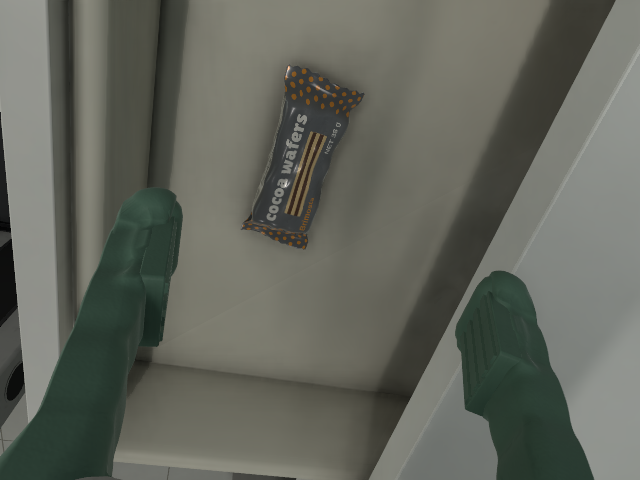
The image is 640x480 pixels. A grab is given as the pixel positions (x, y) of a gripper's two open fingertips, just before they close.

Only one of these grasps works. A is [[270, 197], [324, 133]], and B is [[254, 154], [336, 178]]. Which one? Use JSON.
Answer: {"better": "B", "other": "too_narrow"}

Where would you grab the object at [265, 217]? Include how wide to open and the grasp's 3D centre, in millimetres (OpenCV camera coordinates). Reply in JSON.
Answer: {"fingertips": [[253, 150], [338, 176]], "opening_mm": 59, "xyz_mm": [-15, -50, 275]}

